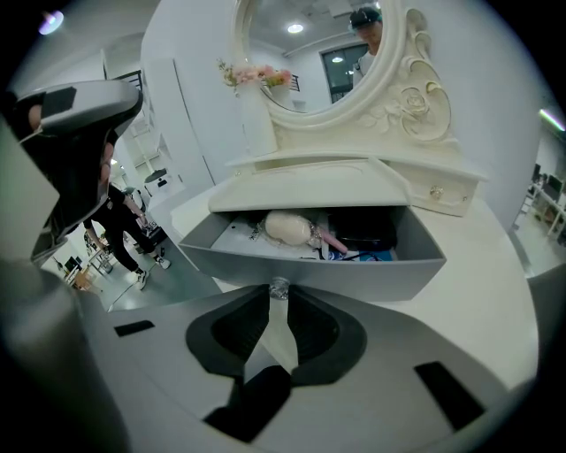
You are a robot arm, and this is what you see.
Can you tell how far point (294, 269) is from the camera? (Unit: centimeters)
10.0

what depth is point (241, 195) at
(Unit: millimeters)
180

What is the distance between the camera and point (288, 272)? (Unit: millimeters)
104

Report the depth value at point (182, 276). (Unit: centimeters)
124.8

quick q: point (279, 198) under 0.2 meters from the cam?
yes

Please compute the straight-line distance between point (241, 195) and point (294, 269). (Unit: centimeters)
12.8

